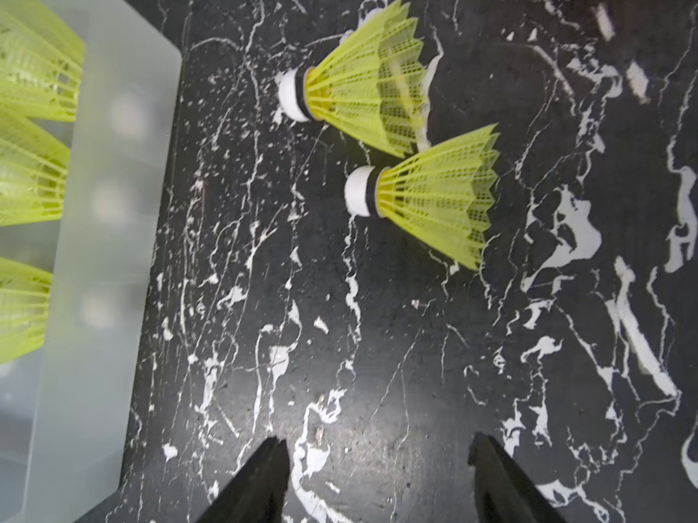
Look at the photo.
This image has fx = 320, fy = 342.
how far do the fingers have to go forward to get to the frosted translucent plastic storage box at [20, 454]
No need to be exact. Don't use digits.
Answer: nine centimetres
Fingertips to the neon yellow-green plastic shuttlecock at [4, 331]: how far? No need to be exact. Don't use digits.
Answer: twenty-four centimetres
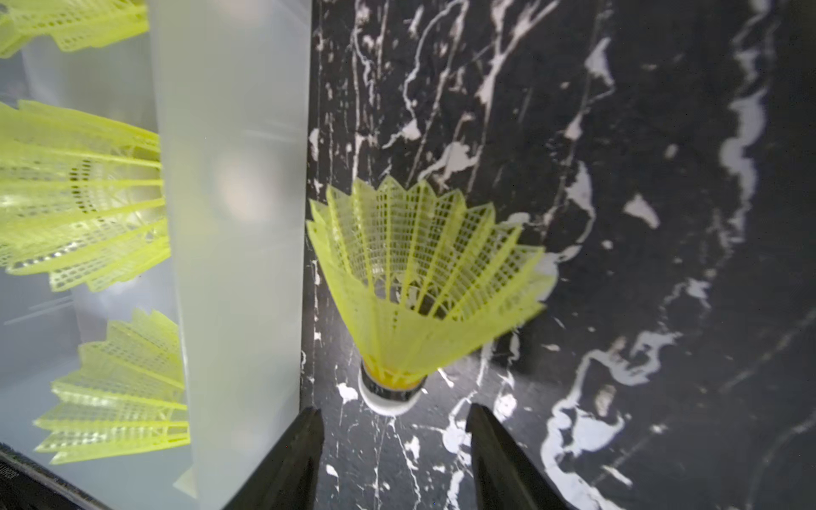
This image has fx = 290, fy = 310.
how far do the fingers have to go forward to get to the neon yellow-green plastic shuttlecock at [120, 413]
No need to be exact. Don't use digits.
Answer: one centimetre
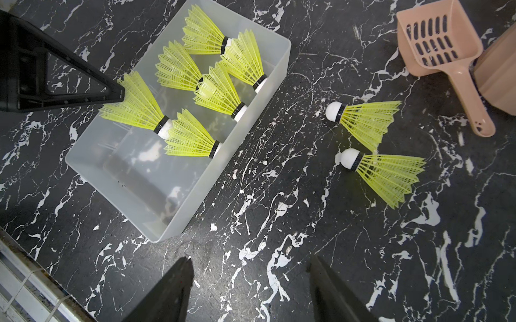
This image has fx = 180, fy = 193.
how far do the fingers have to go forward to get to the neon yellow-green plastic shuttlecock at [178, 74]
No need to be exact. Don't use digits.
Answer: twenty-two centimetres
